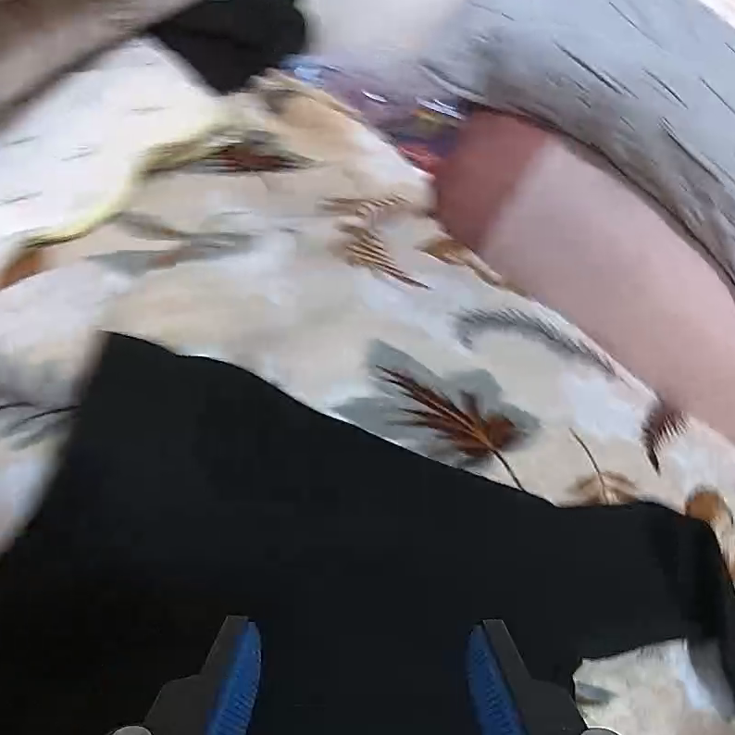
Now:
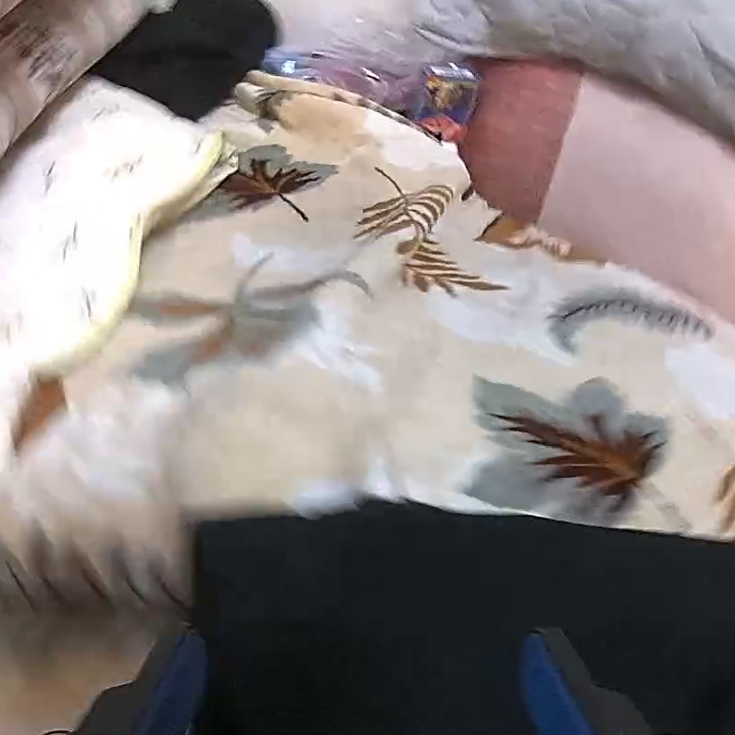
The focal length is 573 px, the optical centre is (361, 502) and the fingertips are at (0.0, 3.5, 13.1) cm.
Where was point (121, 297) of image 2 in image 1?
[111, 205]
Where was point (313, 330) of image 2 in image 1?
[249, 254]
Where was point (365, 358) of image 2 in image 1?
[287, 290]
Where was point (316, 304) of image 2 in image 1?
[260, 244]
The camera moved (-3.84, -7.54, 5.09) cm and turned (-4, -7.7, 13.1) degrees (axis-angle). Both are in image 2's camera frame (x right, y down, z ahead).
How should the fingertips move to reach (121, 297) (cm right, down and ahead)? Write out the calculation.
Match in image 1: (111, 205)
Lens distortion: too large to triangulate
Estimated depth ≈ 30.0 cm
Right of the camera ≈ -14.1 cm
Down from the camera ≈ -12.0 cm
From the fingertips = (right, down, depth) − fingertips = (-14.1, -12.0, 30.0) − (0.0, 3.5, 13.1) = (-14.1, -15.5, 16.9) cm
Between the fingers? no
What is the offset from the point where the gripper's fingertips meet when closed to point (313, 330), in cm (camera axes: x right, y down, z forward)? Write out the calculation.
Match in image 1: (249, 254)
Lens distortion: too large to triangulate
Estimated depth ≈ 26.8 cm
Right of the camera ≈ -2.3 cm
Down from the camera ≈ -8.3 cm
From the fingertips = (right, down, depth) − fingertips = (-2.3, -8.3, 26.8) − (0.0, 3.5, 13.1) = (-2.3, -11.8, 13.7) cm
Between the fingers? no
